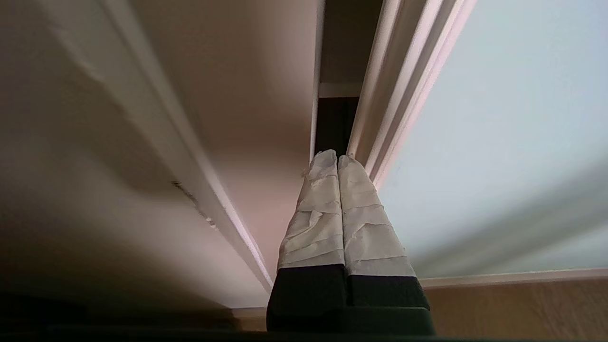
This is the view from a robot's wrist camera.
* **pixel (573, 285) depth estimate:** 0.716 meters
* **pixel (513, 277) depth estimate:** 0.729 meters
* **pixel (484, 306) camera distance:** 0.688 meters
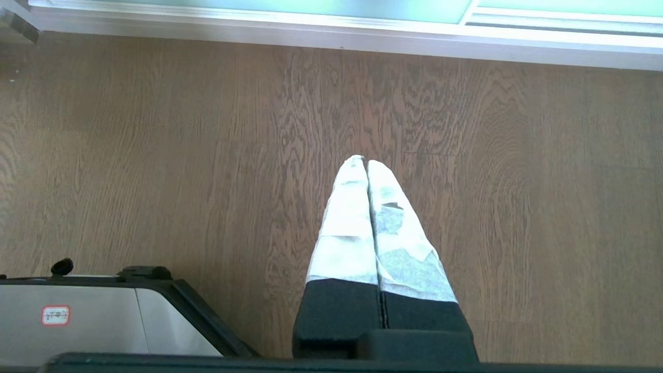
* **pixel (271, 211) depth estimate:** 0.689 meters
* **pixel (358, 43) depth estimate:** 0.723 meters
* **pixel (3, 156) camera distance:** 0.696 meters
